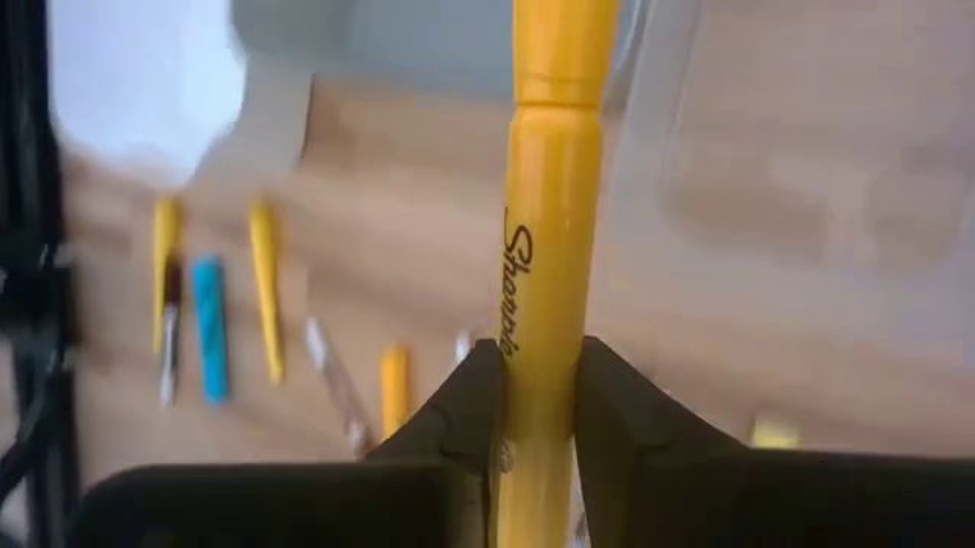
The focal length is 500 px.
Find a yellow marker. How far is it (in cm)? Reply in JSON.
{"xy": [262, 223], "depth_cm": 35.2}
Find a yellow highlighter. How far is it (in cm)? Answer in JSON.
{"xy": [564, 28], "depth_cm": 7.8}
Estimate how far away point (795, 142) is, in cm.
21.5
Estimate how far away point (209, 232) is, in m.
0.386
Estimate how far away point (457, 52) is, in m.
0.272
